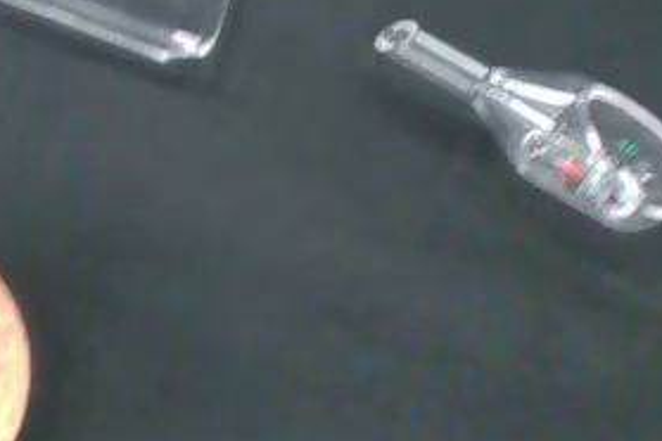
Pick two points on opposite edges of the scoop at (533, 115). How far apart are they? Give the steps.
Real span: about 3.1 cm
Endpoints: (507, 159), (558, 74)
Span in the image = sqrt((558 - 507)^2 + (159 - 74)^2) = 99 px
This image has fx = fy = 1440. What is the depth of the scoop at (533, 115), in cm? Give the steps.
Depth = focal length * real span / span in the image = 1440 * 3.1 / 99 = 45.1 cm
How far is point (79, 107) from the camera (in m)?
0.418
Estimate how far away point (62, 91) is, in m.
0.419
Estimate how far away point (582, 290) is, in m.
0.438
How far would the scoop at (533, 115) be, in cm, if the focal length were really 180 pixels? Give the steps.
Depth = focal length * real span / span in the image = 180 * 3.1 / 99 = 5.6 cm
